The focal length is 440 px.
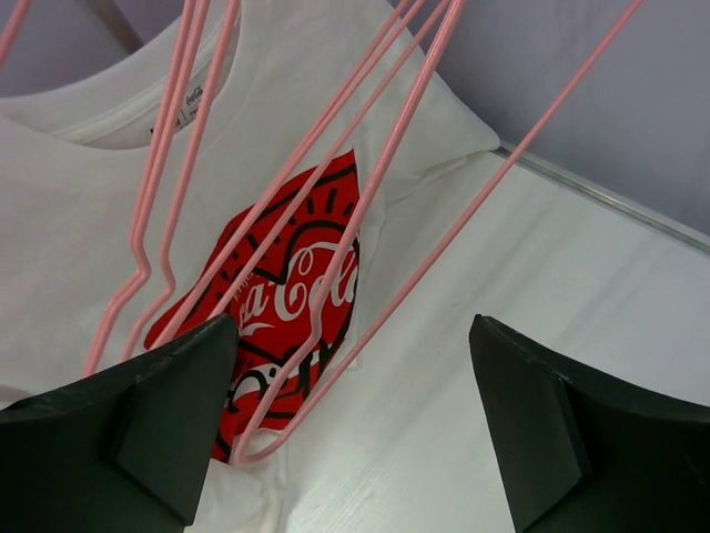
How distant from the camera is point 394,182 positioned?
499 millimetres

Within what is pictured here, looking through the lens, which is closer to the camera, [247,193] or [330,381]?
[247,193]

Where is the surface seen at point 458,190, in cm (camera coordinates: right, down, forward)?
(12.6, -8.7, 51.3)

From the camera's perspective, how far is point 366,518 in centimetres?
38.7

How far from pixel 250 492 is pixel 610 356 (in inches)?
13.29

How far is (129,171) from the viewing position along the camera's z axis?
253 mm

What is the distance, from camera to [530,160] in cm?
51.4

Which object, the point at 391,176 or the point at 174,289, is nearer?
the point at 174,289

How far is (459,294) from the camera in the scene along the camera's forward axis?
456mm

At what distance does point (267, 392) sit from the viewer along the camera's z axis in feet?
1.309

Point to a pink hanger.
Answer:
(457,230)

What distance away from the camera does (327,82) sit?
0.359 m

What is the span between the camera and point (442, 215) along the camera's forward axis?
1.652 ft

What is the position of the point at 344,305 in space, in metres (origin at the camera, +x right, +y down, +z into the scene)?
(-0.007, 0.041, 0.435)

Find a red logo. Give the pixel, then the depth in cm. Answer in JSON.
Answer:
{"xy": [298, 277], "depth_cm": 42.8}

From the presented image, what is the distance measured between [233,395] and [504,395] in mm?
325

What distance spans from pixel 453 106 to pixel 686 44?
20.7cm

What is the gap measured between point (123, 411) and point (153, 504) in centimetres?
2.6

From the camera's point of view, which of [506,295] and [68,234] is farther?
[506,295]
